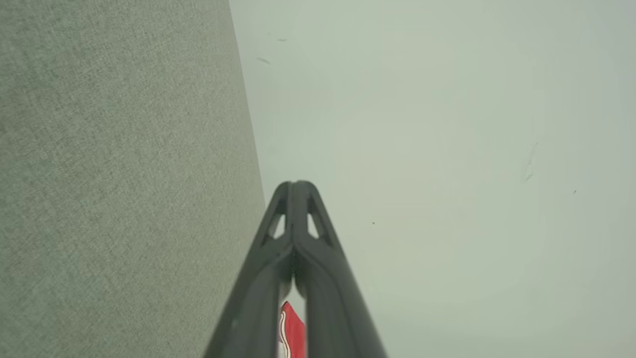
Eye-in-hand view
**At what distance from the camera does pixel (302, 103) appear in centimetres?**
61 cm

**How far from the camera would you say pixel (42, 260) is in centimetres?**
15 cm

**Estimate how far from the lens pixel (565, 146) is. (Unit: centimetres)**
61 cm

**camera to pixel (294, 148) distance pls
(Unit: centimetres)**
67 cm

